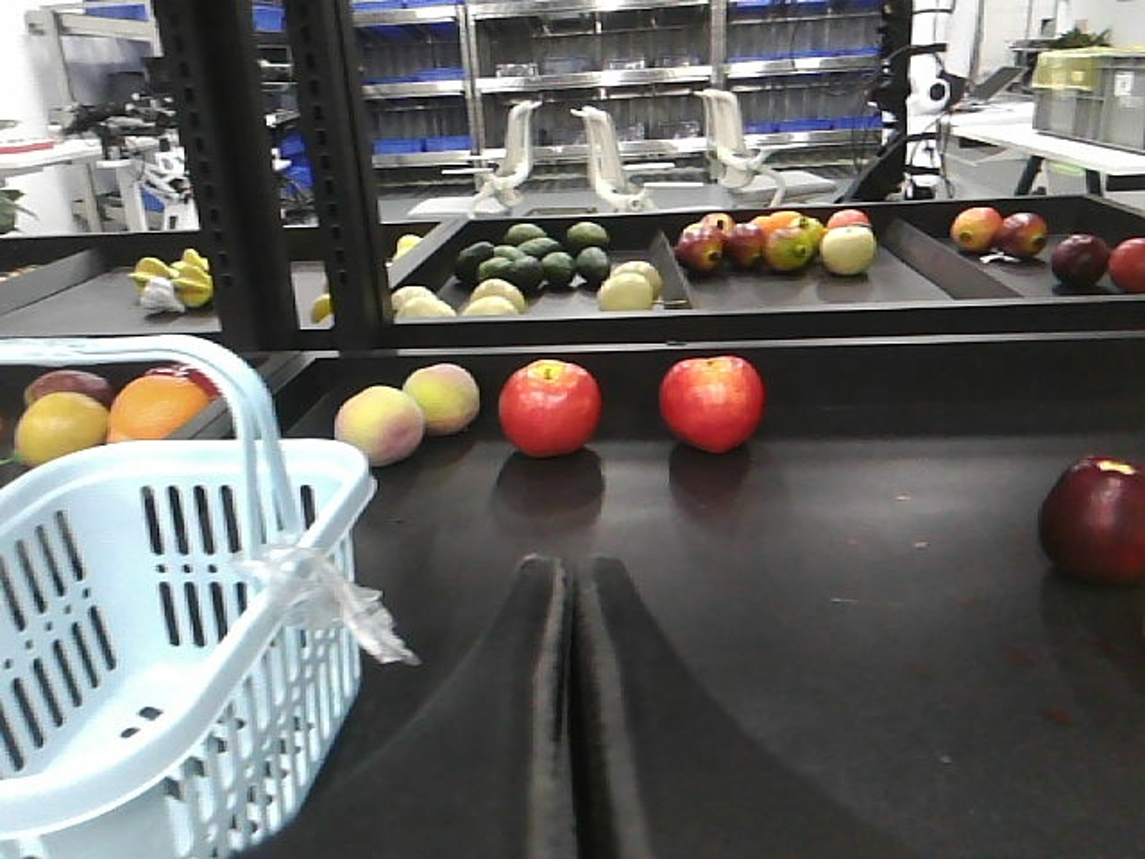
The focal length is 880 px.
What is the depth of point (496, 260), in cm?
143.8
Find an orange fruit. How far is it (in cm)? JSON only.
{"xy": [152, 407], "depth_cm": 84.0}
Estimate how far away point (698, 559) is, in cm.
66.2
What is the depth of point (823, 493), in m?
0.751
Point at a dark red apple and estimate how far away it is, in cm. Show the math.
Position in the image: (1092, 519)
Opposite edges: (1092, 457), (1092, 580)
Size in the image = 580 − 457 = 123 px
Real size ≈ 8.1 cm
Depth = focal length × real size ÷ size in the image = 880 × 8.1 ÷ 123 = 58.0 cm
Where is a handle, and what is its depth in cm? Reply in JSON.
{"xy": [240, 385], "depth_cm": 38.1}
